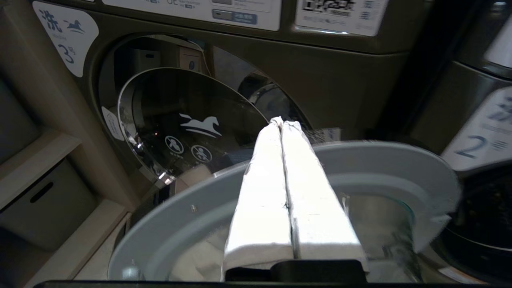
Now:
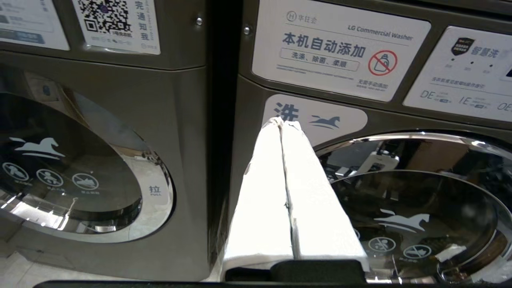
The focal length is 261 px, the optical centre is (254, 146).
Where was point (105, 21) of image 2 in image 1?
[326, 0]
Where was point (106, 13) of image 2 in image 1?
out of view
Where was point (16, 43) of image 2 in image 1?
[225, 25]
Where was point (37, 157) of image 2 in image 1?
[197, 134]
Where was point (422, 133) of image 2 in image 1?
out of view
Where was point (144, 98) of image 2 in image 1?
[332, 83]
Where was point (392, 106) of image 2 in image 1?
out of view
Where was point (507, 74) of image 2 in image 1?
out of view
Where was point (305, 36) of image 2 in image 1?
out of view
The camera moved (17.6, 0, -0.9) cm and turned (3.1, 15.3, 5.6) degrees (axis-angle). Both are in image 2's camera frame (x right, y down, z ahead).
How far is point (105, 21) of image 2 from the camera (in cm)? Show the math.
Match in image 1: (326, 0)
Lens distortion: small
With the camera's turn undone = (326, 0) rotated by (-3.1, -15.3, -5.6) degrees = (241, 19)
Disparity in x = 241 - 105 = 136 px
Pixels from centre = 241 - 254 = -13 px
Depth = (focal length * move right - pixels from centre * move ahead) / disparity = (261 * 17.6 - (-13) * (-0.9)) / 136 = (4593.6 - 11.7) / 136 = 4581.9 / 136 = 33.7 cm
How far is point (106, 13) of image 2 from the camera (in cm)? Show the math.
Match in image 1: out of view, so can't triangulate
Depth: about 32.8 cm
